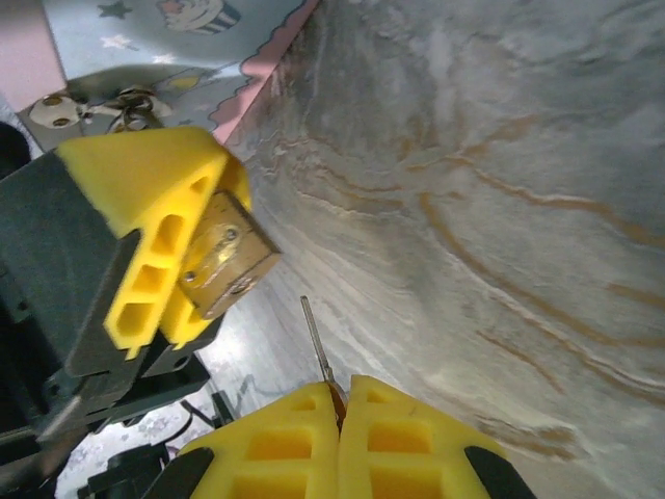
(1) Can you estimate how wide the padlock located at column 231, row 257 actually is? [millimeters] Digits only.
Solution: 30
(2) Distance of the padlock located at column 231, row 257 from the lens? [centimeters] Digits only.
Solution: 11.4
